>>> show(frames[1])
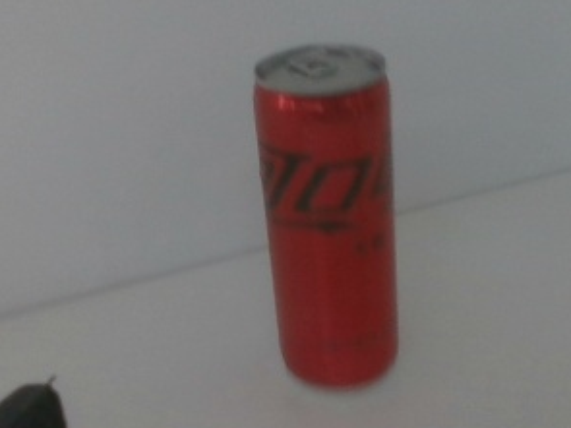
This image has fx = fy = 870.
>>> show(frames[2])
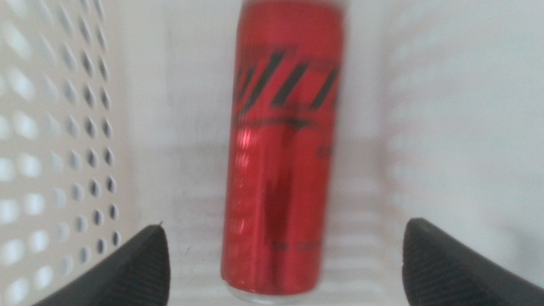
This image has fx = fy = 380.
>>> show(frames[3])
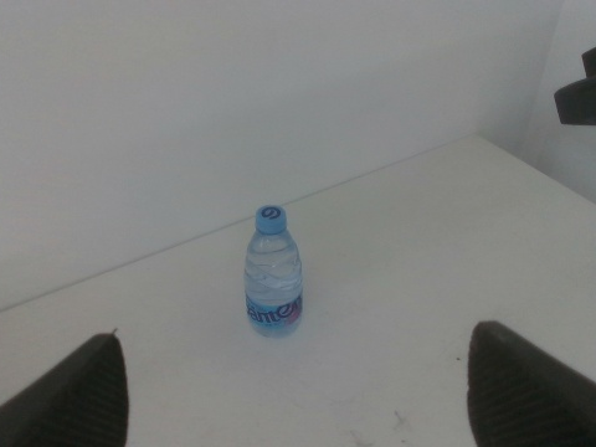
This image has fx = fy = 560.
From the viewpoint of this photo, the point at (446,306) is 26.7 in away.
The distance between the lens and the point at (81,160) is 24.4 in.
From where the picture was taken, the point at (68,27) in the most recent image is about 20.9 in away.
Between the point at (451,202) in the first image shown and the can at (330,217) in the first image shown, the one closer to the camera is the can at (330,217) in the first image shown.
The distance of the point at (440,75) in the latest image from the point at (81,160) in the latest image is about 20.7 in.
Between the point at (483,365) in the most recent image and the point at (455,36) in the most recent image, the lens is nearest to the point at (483,365) in the most recent image.
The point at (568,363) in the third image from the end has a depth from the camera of 16.1 in.
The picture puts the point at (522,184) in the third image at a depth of 33.8 in.
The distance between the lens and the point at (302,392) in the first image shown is 15.9 in.
